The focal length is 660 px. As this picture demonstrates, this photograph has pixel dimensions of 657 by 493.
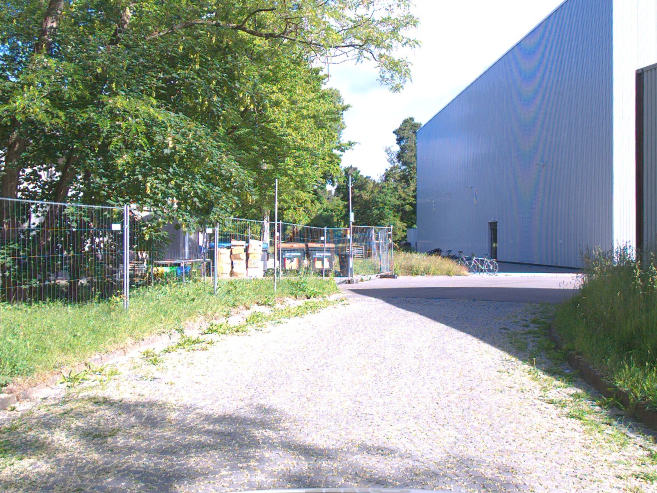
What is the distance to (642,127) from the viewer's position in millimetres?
17309

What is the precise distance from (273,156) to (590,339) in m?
22.5

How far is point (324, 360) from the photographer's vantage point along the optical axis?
27.8 feet

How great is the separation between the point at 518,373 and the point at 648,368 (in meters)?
1.49

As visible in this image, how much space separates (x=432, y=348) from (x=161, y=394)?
4289 mm

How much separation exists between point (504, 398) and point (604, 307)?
370cm

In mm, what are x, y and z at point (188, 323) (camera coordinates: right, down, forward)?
(-2432, 1278, 11513)

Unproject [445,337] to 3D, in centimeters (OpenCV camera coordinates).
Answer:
(182, 136, 1036)

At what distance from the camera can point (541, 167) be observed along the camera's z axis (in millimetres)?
41055

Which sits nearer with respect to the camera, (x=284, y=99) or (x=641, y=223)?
(x=641, y=223)

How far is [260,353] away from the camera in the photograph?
8979 millimetres

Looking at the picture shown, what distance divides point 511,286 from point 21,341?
58.0 ft

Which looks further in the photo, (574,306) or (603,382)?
(574,306)

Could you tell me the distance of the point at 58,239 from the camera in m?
13.2

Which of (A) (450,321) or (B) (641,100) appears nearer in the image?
(A) (450,321)

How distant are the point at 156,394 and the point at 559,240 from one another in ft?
116

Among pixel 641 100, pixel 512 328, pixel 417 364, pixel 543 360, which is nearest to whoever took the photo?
pixel 417 364

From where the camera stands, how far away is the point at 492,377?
7506 mm

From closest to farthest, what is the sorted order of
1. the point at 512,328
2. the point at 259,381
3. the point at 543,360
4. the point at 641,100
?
the point at 259,381
the point at 543,360
the point at 512,328
the point at 641,100

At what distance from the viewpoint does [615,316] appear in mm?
9386

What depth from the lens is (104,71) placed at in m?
11.9

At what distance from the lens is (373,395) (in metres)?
6.54

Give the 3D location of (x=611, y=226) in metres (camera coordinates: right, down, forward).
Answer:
(13.74, -0.94, 32.36)
